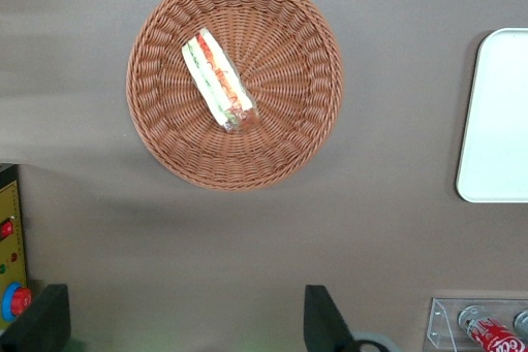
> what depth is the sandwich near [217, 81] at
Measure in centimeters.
Close to 49.9 centimeters.
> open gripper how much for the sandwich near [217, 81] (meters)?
Maybe 0.052 meters.
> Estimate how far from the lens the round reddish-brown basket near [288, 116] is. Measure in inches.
Depth: 23.4 inches.
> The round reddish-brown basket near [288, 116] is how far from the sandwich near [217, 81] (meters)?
Looks like 0.146 meters.
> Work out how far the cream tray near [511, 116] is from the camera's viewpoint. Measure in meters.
It's roughly 0.609 meters from the lens.
